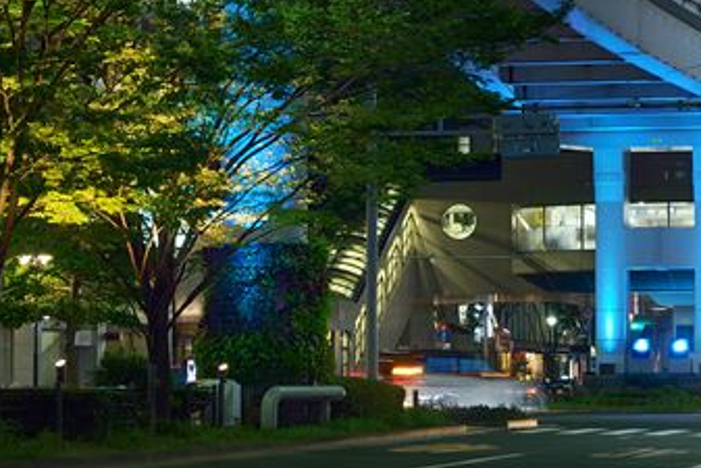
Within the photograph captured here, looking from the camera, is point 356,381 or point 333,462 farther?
point 356,381

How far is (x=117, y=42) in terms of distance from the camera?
2871 cm

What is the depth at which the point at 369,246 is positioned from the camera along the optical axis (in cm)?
4565

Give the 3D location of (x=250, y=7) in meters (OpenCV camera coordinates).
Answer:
(-1.59, -3.62, 30.55)

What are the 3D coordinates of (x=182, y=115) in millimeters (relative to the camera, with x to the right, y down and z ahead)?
(-2659, -1874, 30331)

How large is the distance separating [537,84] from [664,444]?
29414 millimetres

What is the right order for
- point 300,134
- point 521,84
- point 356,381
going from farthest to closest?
point 521,84 → point 356,381 → point 300,134

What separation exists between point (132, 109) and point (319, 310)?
13622mm

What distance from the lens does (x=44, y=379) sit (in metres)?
66.8

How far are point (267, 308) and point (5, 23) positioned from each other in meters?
14.9

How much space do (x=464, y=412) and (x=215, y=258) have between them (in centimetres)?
1139

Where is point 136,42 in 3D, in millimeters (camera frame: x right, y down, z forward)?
(-3296, -2946, 29550)

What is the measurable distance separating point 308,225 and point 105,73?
8.96 meters

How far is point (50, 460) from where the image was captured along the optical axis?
2669 centimetres

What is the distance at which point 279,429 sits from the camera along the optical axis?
122ft

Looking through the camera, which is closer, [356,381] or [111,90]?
[111,90]

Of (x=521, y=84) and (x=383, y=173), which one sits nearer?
(x=383, y=173)

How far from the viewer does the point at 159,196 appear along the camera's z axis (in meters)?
30.2

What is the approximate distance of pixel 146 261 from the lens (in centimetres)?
3437

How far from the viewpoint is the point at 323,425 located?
127ft

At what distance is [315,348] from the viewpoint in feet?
136

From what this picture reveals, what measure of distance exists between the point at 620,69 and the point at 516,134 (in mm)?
22045

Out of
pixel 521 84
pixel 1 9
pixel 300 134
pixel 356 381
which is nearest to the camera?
pixel 1 9
